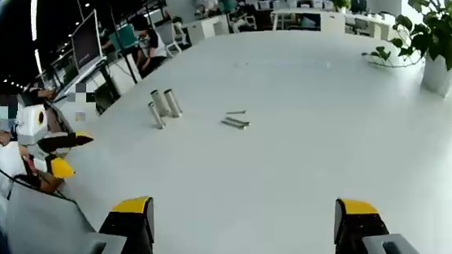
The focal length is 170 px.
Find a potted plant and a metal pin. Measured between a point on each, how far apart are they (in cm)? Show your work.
Potted plant: at (341, 2), depth ~ 200.5 cm
Metal pin: at (170, 96), depth ~ 34.4 cm
Offset in the image plane ~ 287.0 cm
Depth offset = 200.5 - 34.4 = 166.1 cm
Distance = sqrt(offset in the image plane**2 + depth offset**2) = sqrt(287.0**2 + 166.1**2) = 331.6 cm
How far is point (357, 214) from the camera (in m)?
0.052
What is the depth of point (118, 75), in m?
1.715
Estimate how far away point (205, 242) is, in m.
0.159
